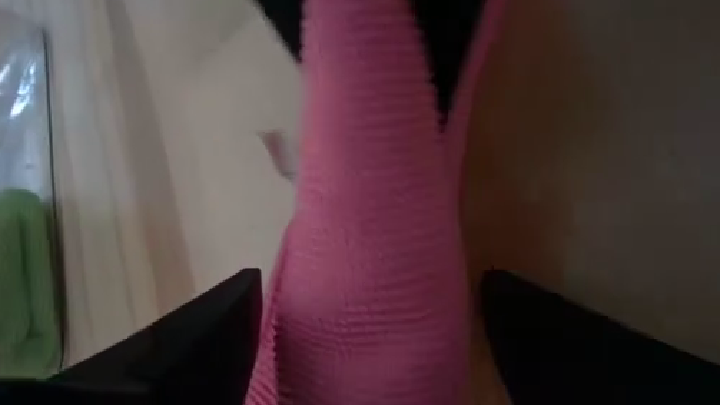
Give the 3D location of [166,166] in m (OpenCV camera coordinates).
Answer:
(-0.085, -0.016, 0.200)

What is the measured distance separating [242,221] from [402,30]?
11.4cm

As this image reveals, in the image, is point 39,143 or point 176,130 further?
point 39,143

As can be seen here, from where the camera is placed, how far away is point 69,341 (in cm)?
24.3

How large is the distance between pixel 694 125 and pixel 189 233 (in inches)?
6.63

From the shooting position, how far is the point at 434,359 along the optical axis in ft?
0.264

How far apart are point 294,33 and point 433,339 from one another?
2.30 inches

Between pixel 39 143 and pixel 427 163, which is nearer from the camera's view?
pixel 427 163

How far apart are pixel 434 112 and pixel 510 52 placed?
0.051 m

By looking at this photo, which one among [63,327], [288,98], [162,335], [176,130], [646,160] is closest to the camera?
[162,335]

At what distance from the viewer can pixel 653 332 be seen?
99 mm

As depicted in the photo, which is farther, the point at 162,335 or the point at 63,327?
the point at 63,327

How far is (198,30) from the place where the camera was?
19.2 cm

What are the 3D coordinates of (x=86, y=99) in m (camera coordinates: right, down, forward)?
(-0.149, -0.056, 0.245)

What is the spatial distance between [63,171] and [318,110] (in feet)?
0.801

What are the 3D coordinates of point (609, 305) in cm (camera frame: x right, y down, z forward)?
(5.5, 2.3, 10.4)

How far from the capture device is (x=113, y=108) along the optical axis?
0.229 m

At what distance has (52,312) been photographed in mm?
240

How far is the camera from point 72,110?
25.5 centimetres

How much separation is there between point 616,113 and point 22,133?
340mm

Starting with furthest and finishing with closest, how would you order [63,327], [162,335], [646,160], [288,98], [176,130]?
[63,327] → [176,130] → [288,98] → [646,160] → [162,335]

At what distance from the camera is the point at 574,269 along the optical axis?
0.108 metres

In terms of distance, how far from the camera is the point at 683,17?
3.91 inches
